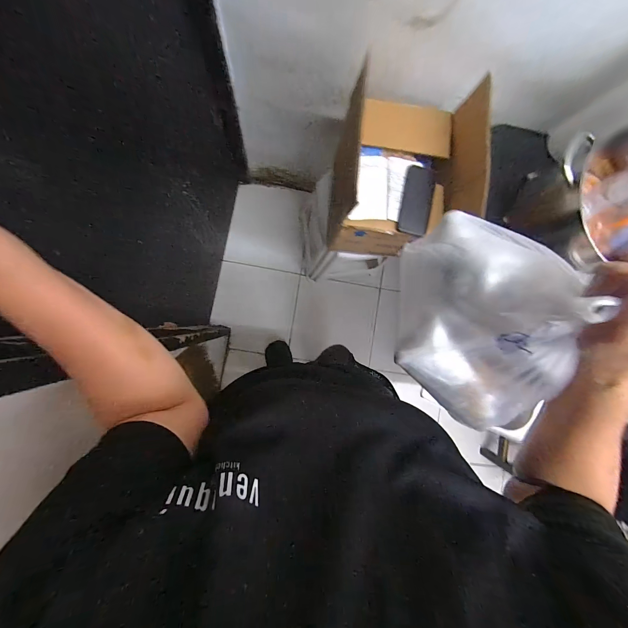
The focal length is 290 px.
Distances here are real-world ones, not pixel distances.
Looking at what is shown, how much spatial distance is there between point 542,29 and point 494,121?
19.3cm

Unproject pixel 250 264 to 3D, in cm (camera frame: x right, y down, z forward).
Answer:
(-31.1, -24.0, 140.8)

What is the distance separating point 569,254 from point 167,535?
834 millimetres

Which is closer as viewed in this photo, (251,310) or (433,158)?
(433,158)

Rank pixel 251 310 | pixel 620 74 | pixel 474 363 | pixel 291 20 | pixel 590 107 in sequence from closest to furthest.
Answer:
pixel 474 363 < pixel 620 74 < pixel 590 107 < pixel 291 20 < pixel 251 310

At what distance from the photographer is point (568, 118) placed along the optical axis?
702 millimetres

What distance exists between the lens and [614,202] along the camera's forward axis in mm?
612

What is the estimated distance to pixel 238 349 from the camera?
4.569 feet

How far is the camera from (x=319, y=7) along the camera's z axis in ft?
2.351

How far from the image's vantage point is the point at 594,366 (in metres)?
0.246

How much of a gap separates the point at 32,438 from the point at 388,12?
1035mm

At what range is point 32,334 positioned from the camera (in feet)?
0.775

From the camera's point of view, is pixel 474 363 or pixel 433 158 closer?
pixel 474 363

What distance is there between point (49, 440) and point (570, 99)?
1151mm

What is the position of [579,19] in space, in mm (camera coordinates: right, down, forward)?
(564, -624, 611)

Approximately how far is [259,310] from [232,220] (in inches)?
17.69

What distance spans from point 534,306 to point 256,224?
1292 mm

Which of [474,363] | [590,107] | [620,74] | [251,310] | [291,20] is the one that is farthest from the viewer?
[251,310]

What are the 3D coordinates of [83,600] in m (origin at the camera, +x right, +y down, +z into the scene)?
(-0.136, 0.169, 0.171)

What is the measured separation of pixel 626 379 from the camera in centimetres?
23.8

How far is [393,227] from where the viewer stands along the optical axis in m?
0.725

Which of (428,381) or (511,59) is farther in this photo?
(511,59)

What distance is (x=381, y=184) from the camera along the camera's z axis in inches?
28.25
